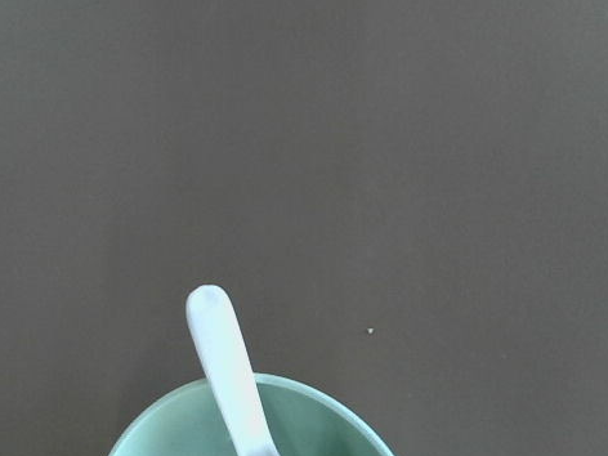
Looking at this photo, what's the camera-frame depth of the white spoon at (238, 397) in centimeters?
About 21.8 centimeters
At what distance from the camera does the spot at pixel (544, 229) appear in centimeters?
About 25.4 centimeters
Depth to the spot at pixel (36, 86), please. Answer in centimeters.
About 33.3 centimeters
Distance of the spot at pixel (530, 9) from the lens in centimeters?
About 27.0 centimeters
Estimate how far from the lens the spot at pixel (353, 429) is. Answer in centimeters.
About 20.6 centimeters
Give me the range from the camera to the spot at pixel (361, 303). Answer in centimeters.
About 26.8 centimeters
